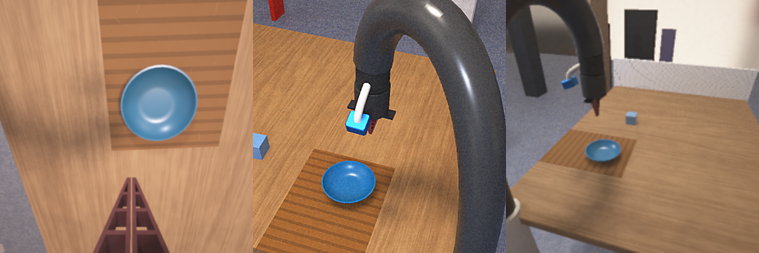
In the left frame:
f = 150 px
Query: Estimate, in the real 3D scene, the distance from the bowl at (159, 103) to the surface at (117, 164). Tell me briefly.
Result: The 3D distance between the bowl at (159, 103) and the surface at (117, 164) comes to 160 mm.
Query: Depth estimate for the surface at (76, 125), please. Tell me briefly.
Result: The camera sees the surface at (76, 125) at a depth of 300 mm.
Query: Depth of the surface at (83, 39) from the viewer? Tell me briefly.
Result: In camera coordinates, the surface at (83, 39) has a depth of 246 mm.
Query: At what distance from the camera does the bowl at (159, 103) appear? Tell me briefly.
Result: In this image, the depth of the bowl at (159, 103) is roughly 276 mm.
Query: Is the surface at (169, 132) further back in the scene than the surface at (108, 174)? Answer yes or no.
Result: No
